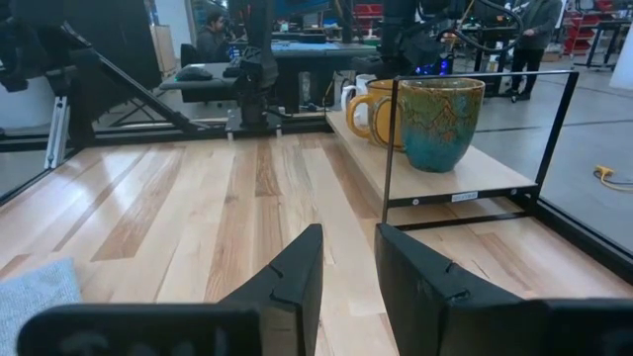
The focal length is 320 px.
(1) Find the depth of the surface at (x=553, y=275). A rough figure will do. Tell me briefly.
Solution: About 32 cm from the camera.
(2) Depth to the surface at (x=343, y=330), please. A rough figure will do. Tell me briefly.
Solution: Close to 27 cm.
(3) In this picture, how far from the camera is the surface at (x=506, y=198)? A rough figure will do. Tell me briefly.
Solution: About 46 cm from the camera.
(4) How far from the camera would you say the surface at (x=15, y=266) is? A rough figure will do. Tell me briefly.
Solution: 34 cm from the camera.
(5) Compute the depth of the surface at (x=229, y=285) in camera coordinates. A rough figure will do. Tell me briefly.
Solution: 32 cm.
(6) Which is closer to the camera if you compare the surface at (x=126, y=198) and the surface at (x=54, y=20)? Answer in a sentence.
Solution: That would be the surface at (x=126, y=198).
